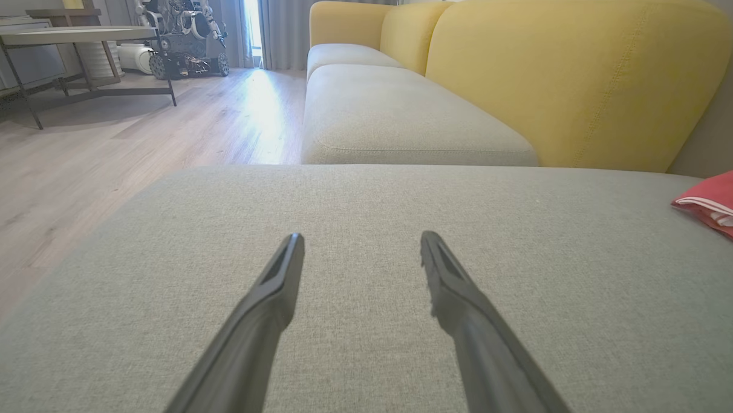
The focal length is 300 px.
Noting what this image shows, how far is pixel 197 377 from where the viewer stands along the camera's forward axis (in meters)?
0.06

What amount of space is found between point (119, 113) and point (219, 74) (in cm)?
139.7

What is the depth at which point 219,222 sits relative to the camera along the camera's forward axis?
0.32 meters

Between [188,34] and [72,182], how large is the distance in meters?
2.35

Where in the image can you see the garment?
(721, 197)

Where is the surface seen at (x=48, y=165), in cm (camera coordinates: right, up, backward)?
(-134.2, 17.4, -116.0)

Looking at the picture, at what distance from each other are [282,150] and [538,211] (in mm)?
1323

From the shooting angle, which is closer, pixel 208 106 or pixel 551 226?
pixel 551 226

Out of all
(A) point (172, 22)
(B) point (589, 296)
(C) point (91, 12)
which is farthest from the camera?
(A) point (172, 22)

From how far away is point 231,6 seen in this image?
3043mm

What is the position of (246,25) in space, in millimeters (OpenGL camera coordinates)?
(-1301, 1961, -3180)

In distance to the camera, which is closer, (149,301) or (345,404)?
(345,404)

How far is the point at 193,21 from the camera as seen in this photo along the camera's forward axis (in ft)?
8.99

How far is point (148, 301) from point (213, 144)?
1.42 meters

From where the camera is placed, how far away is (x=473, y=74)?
1.10m

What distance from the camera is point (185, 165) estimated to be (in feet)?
4.09

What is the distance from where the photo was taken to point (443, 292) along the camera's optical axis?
81 millimetres

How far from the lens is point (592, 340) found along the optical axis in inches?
8.59
